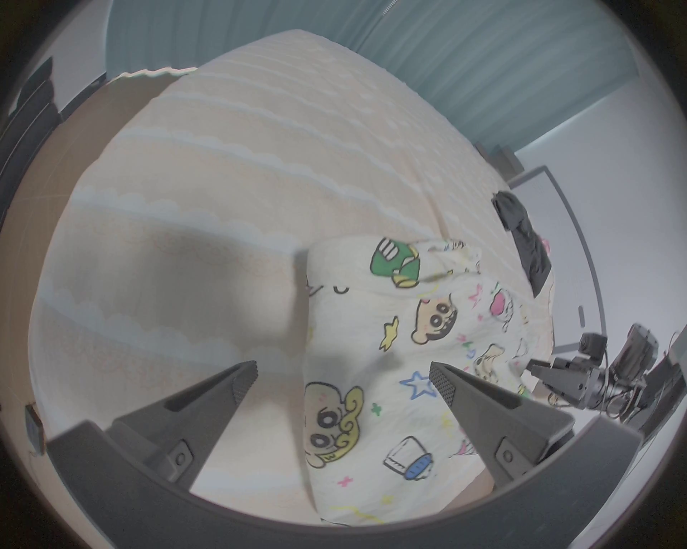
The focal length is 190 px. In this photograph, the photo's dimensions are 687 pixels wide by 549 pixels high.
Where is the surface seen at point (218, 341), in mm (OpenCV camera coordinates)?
(-71, 38, 90)

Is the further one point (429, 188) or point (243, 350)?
point (429, 188)

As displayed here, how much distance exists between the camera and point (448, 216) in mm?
274

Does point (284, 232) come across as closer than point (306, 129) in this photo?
Yes

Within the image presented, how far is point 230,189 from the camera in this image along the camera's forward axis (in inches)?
4.66

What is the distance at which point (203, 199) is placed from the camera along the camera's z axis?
0.349 ft

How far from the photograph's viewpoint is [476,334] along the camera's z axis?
0.448ft

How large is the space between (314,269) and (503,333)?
7.31 inches

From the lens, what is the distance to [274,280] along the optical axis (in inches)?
4.60

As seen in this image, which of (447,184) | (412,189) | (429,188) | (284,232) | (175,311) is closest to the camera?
(175,311)

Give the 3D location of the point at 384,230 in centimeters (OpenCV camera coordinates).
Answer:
(4.1, -4.5, 18.2)

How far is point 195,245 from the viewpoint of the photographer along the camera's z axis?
0.097 metres

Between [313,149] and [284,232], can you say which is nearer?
[284,232]

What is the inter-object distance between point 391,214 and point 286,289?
140 mm

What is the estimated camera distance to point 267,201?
0.427 feet

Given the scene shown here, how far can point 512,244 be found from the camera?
0.561 m

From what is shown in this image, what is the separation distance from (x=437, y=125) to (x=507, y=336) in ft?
2.644

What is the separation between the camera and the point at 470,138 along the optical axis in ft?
3.947

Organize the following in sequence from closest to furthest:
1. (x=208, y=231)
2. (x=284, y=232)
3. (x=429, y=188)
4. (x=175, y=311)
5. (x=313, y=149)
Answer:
1. (x=175, y=311)
2. (x=208, y=231)
3. (x=284, y=232)
4. (x=313, y=149)
5. (x=429, y=188)

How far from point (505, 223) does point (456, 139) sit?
1.466 feet

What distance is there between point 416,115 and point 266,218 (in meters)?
0.625

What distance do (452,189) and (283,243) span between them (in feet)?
1.242

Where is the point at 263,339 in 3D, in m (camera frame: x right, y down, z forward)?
(-0.048, 0.039, 0.103)
